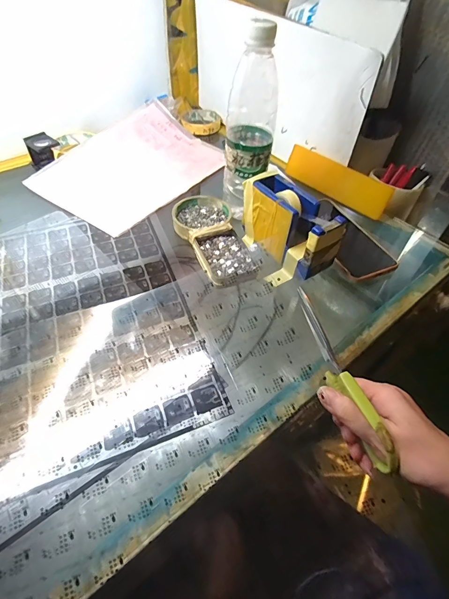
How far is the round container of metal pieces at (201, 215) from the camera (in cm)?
46.3
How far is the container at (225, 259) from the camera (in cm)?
41.6
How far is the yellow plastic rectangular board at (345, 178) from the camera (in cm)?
53.0
